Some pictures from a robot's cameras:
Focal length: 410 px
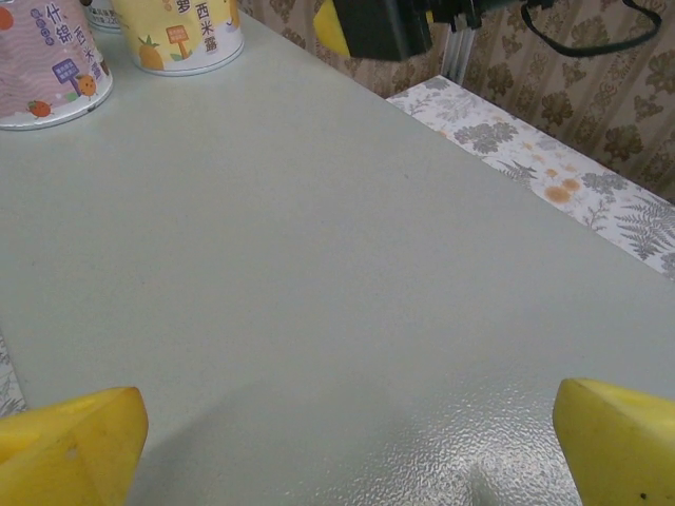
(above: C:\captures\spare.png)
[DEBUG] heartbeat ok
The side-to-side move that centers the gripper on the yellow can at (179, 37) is 9.6 cm to the left.
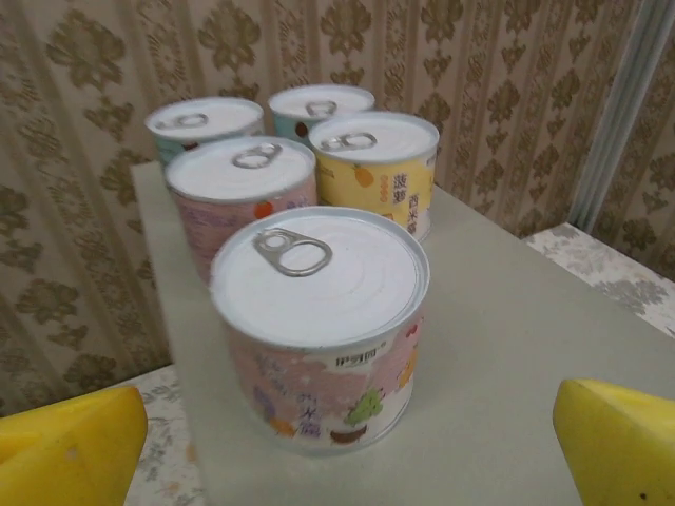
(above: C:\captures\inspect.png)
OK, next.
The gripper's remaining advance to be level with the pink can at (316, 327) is 3.0 cm.
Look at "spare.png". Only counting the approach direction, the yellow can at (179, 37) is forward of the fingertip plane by 19.7 cm.
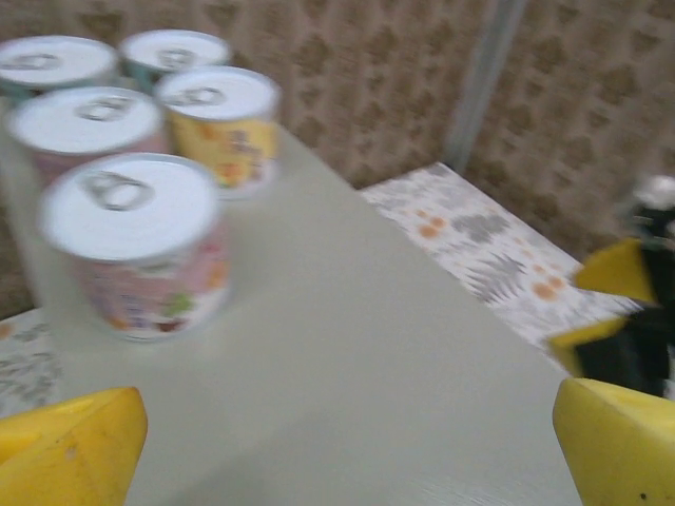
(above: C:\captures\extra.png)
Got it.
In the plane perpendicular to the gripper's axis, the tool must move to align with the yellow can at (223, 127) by 7.4 cm to the left and 3.2 cm up.
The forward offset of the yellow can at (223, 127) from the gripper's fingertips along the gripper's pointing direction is 18.8 cm.
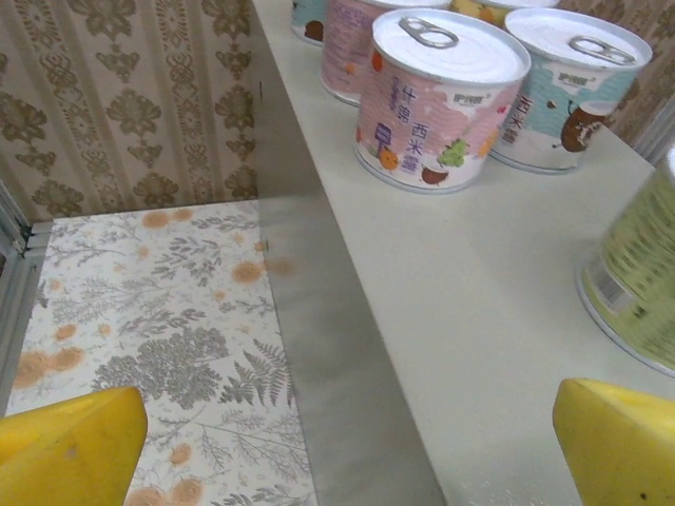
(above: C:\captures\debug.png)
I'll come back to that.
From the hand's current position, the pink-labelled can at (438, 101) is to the right.
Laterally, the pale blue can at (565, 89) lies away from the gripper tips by 10.8 cm to the right.
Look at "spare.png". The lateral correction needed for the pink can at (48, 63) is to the left.
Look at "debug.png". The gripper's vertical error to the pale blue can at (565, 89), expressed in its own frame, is 5.7 cm up.
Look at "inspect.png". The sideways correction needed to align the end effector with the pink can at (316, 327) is 0.9 cm to the left.
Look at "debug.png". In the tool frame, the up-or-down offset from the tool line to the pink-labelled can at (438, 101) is 5.4 cm up.
